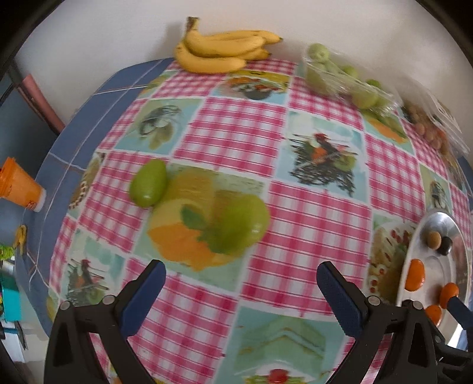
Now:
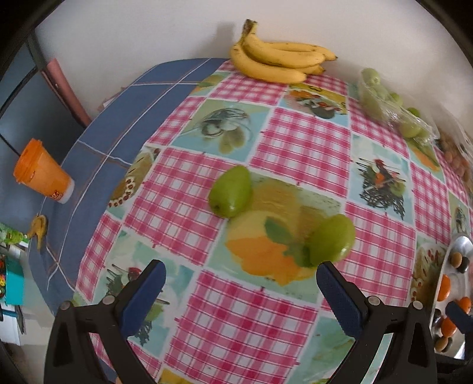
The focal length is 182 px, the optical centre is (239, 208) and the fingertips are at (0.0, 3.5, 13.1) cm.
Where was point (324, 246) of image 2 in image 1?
[229, 229]
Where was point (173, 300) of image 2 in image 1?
[111, 286]
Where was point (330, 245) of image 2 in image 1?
[236, 227]
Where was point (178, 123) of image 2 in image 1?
[122, 127]
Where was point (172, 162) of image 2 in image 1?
[113, 163]
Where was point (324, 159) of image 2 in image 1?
[249, 141]
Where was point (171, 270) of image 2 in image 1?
[109, 259]
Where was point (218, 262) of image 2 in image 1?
[141, 250]
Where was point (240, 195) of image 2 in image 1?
[153, 186]
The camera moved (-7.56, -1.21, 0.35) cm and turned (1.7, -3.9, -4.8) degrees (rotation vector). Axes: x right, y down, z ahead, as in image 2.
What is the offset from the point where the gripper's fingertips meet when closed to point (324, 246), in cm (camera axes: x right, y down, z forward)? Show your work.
Match in image 1: (229, 229)
Lens distortion: too large to triangulate
Estimated depth ≈ 14.5 cm
Right of the camera ≈ 7.5 cm
Down from the camera ≈ 3.3 cm
Offset = (right, down, depth) - fingertips = (7.5, 3.3, 14.5) - (0.0, 3.5, 13.1) = (7.5, -0.2, 1.4) cm
Between the fingers? no
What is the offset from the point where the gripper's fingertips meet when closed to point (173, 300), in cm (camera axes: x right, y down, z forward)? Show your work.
Match in image 1: (111, 286)
Lens distortion: too large to triangulate
Estimated depth ≈ 16.0 cm
Right of the camera ≈ -6.7 cm
Down from the camera ≈ 9.4 cm
Offset = (right, down, depth) - fingertips = (-6.7, 9.4, 16.0) - (0.0, 3.5, 13.1) = (-6.7, 5.9, 2.9) cm
Between the fingers? no
